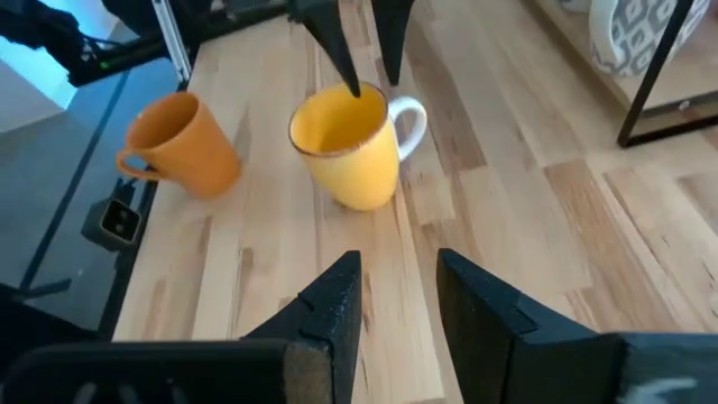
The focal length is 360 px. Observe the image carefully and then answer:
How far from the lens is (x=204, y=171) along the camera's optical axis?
405mm

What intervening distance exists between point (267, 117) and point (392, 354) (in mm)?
356

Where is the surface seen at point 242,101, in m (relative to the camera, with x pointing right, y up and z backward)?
(-0.182, 0.150, -0.540)

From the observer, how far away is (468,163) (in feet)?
1.205

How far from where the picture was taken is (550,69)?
0.409 metres

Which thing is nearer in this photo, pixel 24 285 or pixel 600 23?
pixel 600 23

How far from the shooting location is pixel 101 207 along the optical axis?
39.9 centimetres

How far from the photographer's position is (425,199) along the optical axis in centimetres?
35.7

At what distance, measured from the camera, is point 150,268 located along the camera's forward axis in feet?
1.320

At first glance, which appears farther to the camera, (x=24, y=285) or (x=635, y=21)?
(x=24, y=285)

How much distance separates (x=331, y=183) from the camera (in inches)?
12.36

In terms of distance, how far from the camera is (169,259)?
402 millimetres

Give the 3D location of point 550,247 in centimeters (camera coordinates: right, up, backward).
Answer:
(15.2, -3.7, -29.8)

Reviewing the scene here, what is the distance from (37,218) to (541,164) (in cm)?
264.1

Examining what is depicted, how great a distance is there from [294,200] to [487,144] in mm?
214

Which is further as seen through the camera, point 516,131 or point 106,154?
point 106,154

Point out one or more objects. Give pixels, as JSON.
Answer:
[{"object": "white handle", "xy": [410, 121]}]

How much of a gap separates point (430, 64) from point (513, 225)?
254 millimetres
